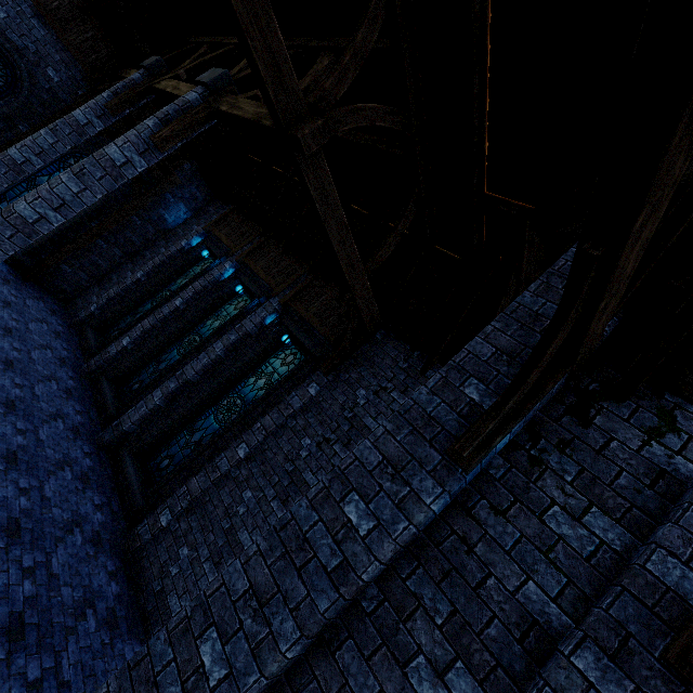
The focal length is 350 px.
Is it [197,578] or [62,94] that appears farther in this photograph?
[62,94]

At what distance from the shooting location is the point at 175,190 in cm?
1331

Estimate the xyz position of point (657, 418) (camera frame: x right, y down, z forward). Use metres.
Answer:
(2.58, 0.60, 2.87)

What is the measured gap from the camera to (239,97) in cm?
561

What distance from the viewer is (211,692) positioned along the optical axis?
8.22 ft

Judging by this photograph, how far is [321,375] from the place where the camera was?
7.75 m

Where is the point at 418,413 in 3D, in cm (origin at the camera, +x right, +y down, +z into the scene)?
(67, 62, 321)

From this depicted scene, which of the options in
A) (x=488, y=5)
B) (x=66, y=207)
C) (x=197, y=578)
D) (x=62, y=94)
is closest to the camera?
(x=488, y=5)

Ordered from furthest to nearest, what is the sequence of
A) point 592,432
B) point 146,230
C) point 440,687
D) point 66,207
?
point 146,230 > point 66,207 > point 592,432 > point 440,687

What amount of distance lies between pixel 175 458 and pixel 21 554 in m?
3.25

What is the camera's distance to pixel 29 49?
30.9ft

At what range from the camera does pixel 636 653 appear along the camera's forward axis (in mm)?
2014

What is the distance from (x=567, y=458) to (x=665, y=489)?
0.63m

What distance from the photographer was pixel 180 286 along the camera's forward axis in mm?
11672

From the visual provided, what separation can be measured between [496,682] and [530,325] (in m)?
2.78

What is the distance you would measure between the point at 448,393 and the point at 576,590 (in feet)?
5.40

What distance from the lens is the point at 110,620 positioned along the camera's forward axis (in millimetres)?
5598

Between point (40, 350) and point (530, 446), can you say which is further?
point (40, 350)

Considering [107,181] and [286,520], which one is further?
[107,181]

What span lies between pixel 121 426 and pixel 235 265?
18.7 ft

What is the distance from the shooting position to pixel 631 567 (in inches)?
89.6

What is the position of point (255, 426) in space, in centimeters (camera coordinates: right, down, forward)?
(-199, 173, 753)

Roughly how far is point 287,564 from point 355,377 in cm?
488
